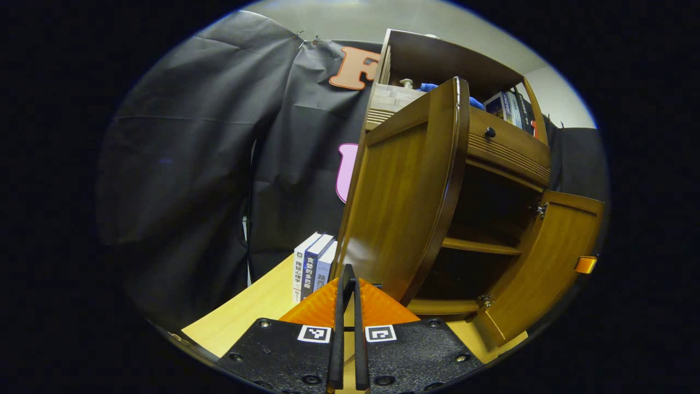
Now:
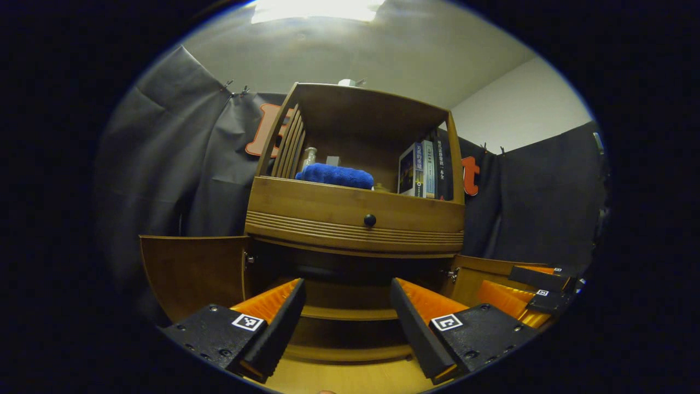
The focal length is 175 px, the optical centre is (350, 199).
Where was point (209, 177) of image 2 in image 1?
[291, 103]
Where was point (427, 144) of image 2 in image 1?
[511, 95]
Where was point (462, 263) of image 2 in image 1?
[550, 198]
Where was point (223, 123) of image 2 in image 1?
[301, 62]
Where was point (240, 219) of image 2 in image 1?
[326, 146]
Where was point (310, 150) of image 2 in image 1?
[407, 81]
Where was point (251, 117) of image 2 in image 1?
[330, 58]
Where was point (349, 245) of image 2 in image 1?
[475, 153]
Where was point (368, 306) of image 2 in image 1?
[462, 238]
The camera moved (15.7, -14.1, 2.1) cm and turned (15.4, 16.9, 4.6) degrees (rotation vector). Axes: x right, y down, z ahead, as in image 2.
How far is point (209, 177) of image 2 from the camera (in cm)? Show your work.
Same point in image 1: (291, 103)
Lens distortion: too large to triangulate
Depth ~ 55.3 cm
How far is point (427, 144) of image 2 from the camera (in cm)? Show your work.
Same point in image 1: (511, 95)
Lens distortion: too large to triangulate
Depth ~ 53.1 cm
